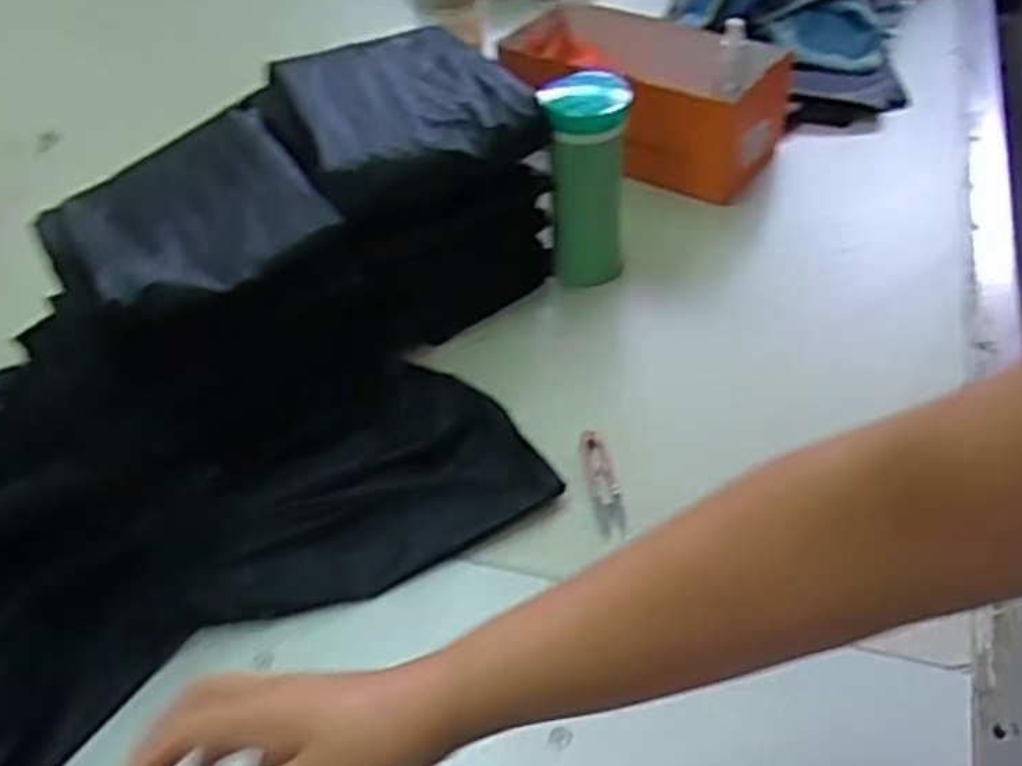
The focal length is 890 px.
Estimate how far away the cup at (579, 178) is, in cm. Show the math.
Edge pixels: (583, 70), (606, 283)
True span ≈ 21.4 cm
Span in pixels = √((606 − 583)² + (283 − 70)²) = 214 px
Depth = focal length × true span / span in pixels = 890 × 21.4 / 214 = 89.0 cm
